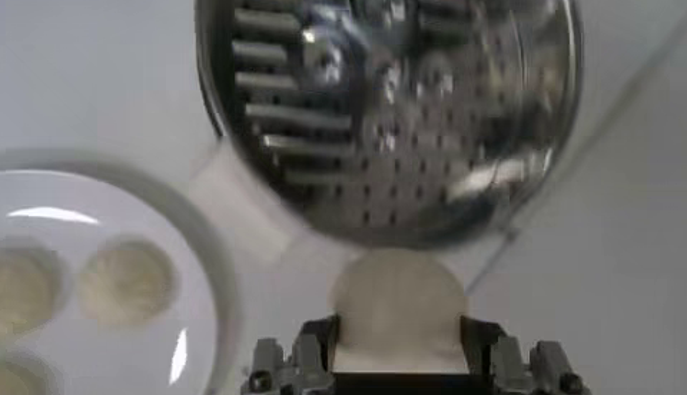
[request] Not the pixel distance, the real one: how far is the spot at 196,143 from the spot at 252,341? Reply in plain English.
[reply] About 22.5 centimetres.
[request] Which sits in front relative to the camera, the spot at 27,211 or the spot at 643,22? Reply in plain English.
[reply] The spot at 27,211, I think.
[request] what is distance between the spot at 284,218 and the spot at 671,119
Reply in plain English.
[reply] ~59.5 centimetres
